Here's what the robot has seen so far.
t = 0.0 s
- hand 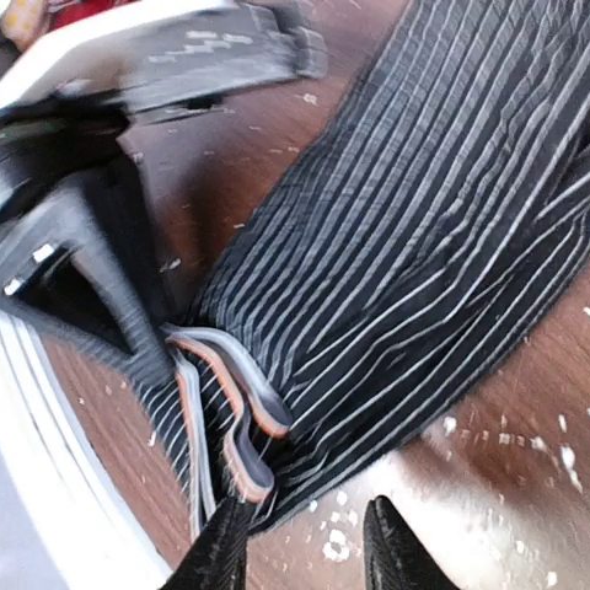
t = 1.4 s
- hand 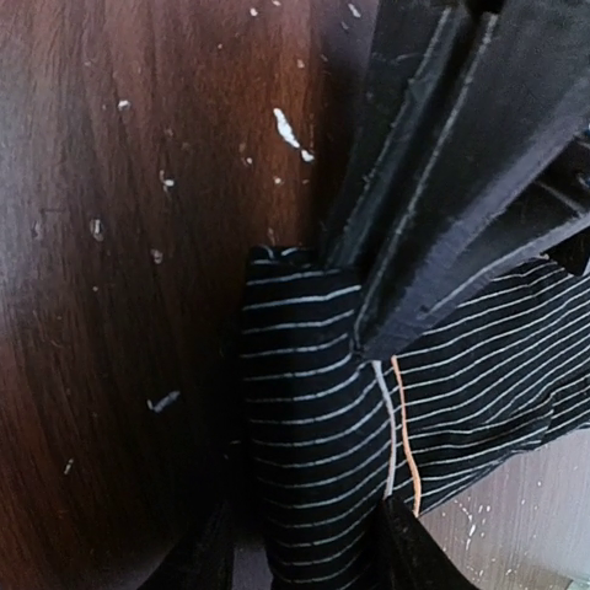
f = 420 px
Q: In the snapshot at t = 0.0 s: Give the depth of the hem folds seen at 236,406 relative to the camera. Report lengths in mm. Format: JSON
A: {"estimate_mm": 147}
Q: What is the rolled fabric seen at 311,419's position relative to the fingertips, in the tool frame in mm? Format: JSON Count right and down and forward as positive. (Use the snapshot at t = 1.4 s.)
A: {"right_mm": 1, "down_mm": -31, "forward_mm": 1}
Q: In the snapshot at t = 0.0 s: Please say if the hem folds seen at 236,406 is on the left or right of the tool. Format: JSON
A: {"estimate": "left"}
